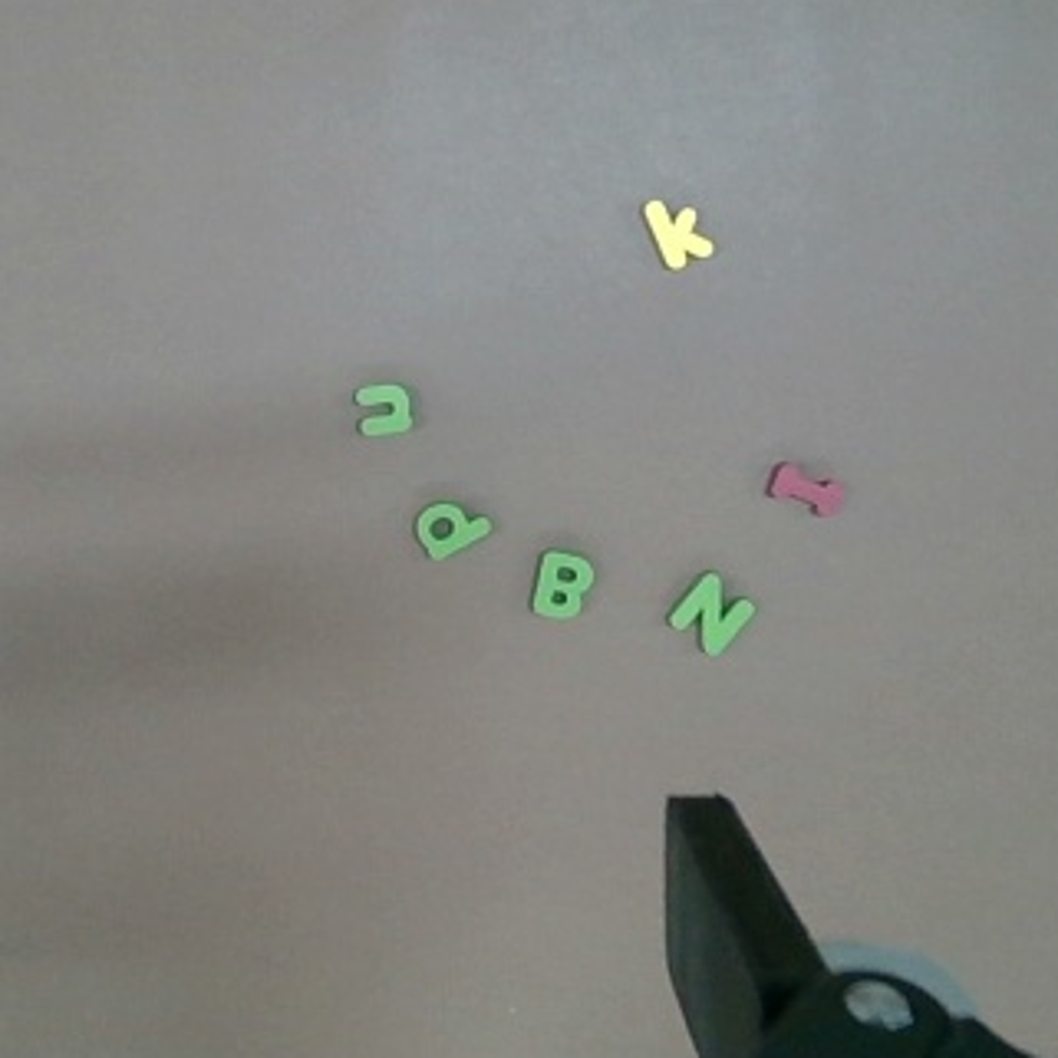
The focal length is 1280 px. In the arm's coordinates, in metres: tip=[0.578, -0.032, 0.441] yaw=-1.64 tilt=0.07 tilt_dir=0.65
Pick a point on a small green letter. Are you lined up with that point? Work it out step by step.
Small green letter: pixel (446, 529)
Spot straight below the gripper: (388, 421)
Error right in the picture: about 0.027 m
Error up in the picture: about -0.052 m
Picture right, in the arm's axes = (cos(yaw), sin(yaw)) = (cos(-1.64), sin(-1.64)) = (-0.069, -0.998)
Picture up, in the arm's axes = (-sin(yaw), cos(yaw)) = (0.998, -0.069)
Move = error right * picture right + error up * picture up = 0.027 * (-0.069, -0.998) + (-0.052) * (0.998, -0.069) = (-0.054, -0.023) m
Target = tip + move = (0.578, -0.032) + (-0.054, -0.023) = (0.524, -0.055) m
Distance to move = sqrt((-0.054)^2 + (-0.023)^2) = 0.059 m
Lined up (within 0.02 m)? 0.059 >= 0.02, so no
